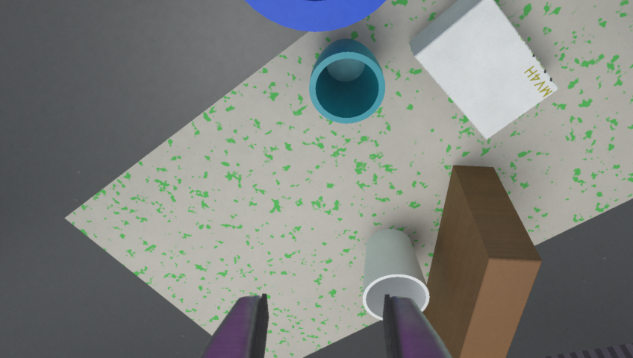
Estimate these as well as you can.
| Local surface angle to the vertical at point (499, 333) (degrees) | 90 |
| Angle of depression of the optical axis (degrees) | 58 |
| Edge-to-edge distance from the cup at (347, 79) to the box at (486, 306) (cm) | 10 |
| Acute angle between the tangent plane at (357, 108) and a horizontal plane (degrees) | 87 |
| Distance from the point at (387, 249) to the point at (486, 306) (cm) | 10 |
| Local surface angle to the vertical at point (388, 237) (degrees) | 6 |
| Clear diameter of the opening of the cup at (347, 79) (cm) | 4 |
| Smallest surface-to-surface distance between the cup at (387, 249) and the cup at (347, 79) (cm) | 13 |
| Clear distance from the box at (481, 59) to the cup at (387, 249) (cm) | 11 |
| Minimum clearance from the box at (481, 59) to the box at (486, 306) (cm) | 4 |
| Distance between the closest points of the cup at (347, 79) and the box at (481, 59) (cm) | 2 |
